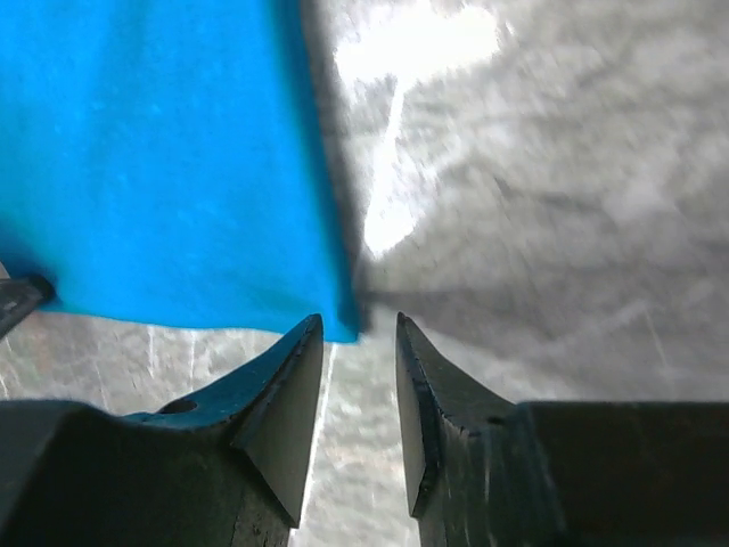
1. If I'm looking through this camera, how far away is the point at <81, 140>?
0.193 m
2. Quick sanity check: the point at <578, 341> more than 0.21 m out from the camera? (Y/N)
N
3. Tell me the depth offset from the point at <492, 449> to the point at <637, 264>.
0.075 m
4. In this picture, how far from the camera is the point at <232, 311>?
0.191 m
5. depth from camera for the point at <239, 439>
0.067 m
6. How far from the camera would you say the point at <41, 217> is?
0.229 m
7. If I drew a straight line from the point at <492, 449> to the point at <41, 217>, how long would it be?
0.264 m
8. Distance, the point at <239, 439> to the point at <81, 140>?
0.185 m
